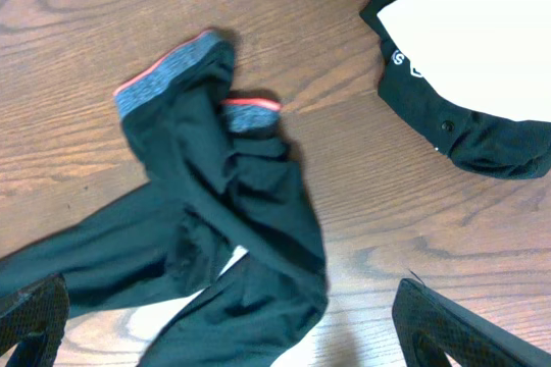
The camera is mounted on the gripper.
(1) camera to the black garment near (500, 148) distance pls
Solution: 32.6 cm.
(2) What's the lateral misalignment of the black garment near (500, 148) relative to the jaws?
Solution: 26.7 cm right.
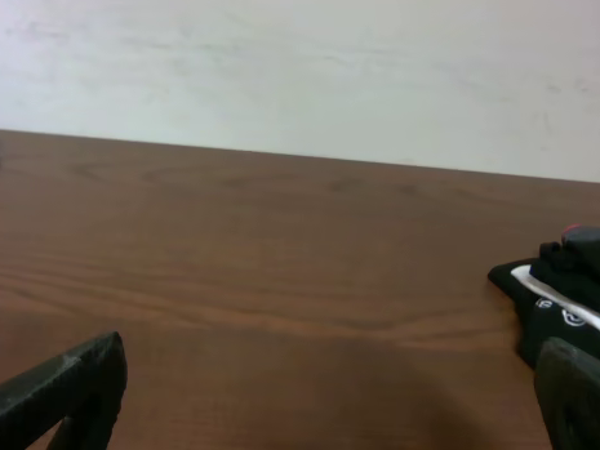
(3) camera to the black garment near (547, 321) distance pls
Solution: 31.4 cm.
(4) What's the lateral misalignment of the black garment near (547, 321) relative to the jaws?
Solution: 16.3 cm right.
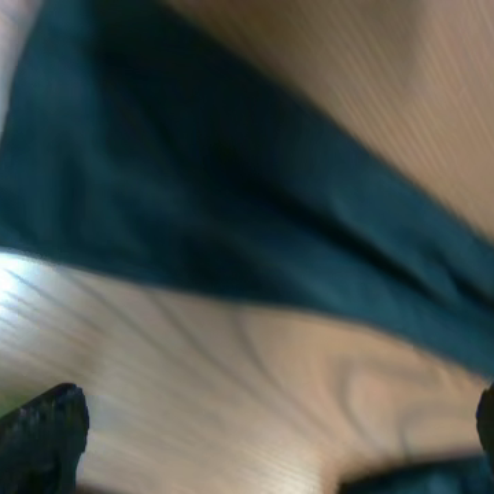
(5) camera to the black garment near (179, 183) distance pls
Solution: 21.7 cm.
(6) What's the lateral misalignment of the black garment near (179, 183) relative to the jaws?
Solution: 5.1 cm left.
